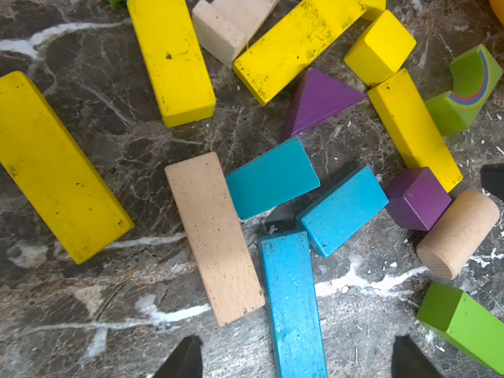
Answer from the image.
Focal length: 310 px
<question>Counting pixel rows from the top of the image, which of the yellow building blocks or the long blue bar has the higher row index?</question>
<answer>The long blue bar</answer>
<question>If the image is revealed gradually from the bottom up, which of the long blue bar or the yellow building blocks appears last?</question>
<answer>The yellow building blocks</answer>
